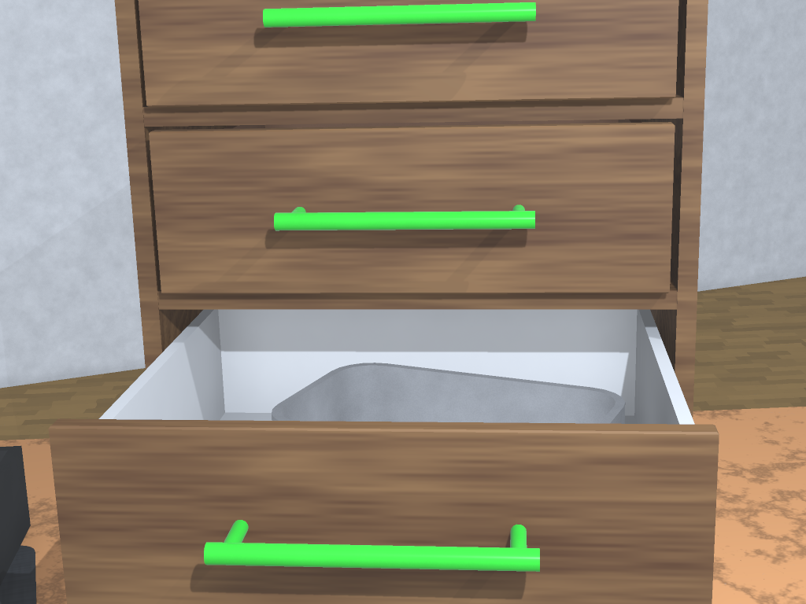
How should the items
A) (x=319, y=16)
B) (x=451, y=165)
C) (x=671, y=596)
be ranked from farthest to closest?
(x=451, y=165), (x=319, y=16), (x=671, y=596)

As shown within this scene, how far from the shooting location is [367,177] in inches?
30.38

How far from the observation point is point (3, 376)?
400.7cm

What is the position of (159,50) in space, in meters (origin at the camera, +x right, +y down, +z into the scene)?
(-0.153, -0.158, 0.763)

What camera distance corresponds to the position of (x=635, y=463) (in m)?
0.588

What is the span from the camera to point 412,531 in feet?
1.994

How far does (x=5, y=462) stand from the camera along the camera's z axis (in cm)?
101.6

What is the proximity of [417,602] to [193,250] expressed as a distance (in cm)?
29.5

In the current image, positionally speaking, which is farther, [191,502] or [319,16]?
[319,16]

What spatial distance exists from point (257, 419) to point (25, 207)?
3.214m

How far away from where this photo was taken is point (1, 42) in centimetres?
377.2

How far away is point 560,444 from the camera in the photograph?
589mm

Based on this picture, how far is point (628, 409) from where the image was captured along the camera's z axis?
905 millimetres

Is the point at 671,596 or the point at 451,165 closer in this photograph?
the point at 671,596

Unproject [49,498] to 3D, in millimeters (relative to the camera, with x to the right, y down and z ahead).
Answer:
(-328, 182, 1130)

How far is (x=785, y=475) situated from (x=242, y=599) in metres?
0.674

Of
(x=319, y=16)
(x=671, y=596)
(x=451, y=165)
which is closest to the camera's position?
(x=671, y=596)

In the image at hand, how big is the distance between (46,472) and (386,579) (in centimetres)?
66.9

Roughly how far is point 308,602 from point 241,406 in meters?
0.327

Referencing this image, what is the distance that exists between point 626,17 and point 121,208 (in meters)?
3.468

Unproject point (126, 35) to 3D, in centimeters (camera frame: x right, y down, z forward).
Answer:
(-17.6, -17.0, 77.4)

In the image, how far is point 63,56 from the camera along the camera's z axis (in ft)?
12.632
